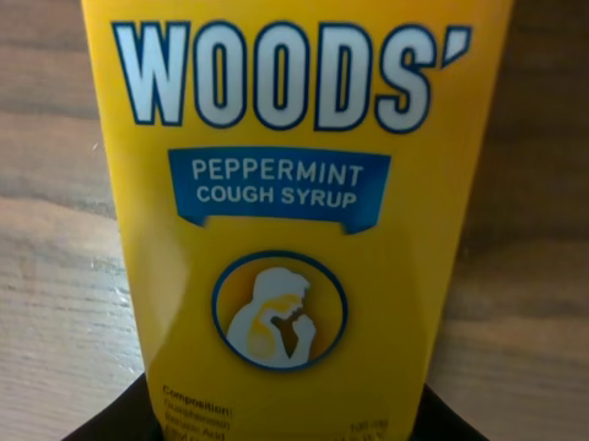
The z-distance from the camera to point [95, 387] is 14.5 centimetres.
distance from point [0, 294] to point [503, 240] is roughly 15.8 centimetres
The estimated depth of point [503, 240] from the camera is 10.4 centimetres.
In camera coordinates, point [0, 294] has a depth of 13.2 centimetres.
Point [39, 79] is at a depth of 9.9 centimetres.
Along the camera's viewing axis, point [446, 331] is 11.7 centimetres out.
